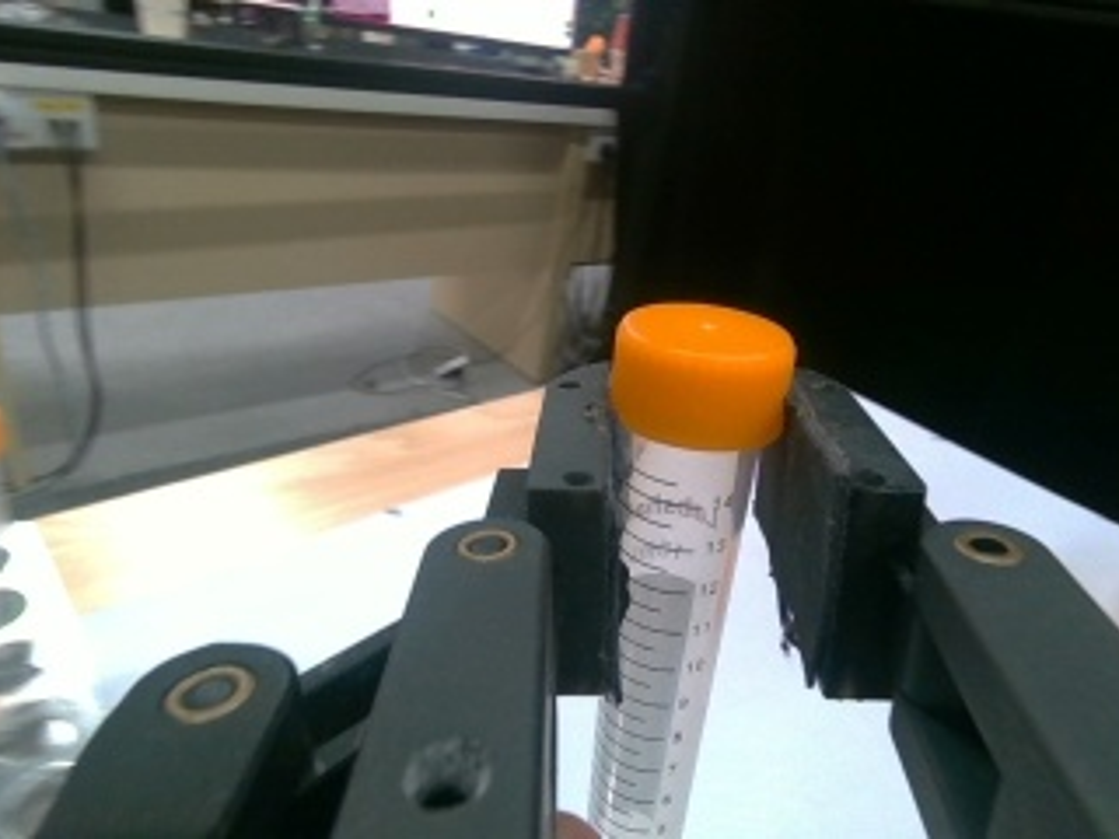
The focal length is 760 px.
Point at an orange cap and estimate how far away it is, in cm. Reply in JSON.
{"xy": [701, 358], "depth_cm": 8.9}
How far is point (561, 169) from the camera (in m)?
1.816
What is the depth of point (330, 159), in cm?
145.4
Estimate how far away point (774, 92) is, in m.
1.347
